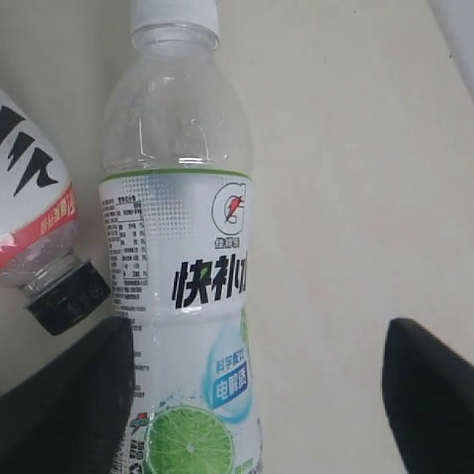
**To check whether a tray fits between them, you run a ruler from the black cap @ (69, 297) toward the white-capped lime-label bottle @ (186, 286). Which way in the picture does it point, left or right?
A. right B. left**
A. right

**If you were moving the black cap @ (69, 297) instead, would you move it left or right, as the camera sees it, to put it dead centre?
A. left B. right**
B. right

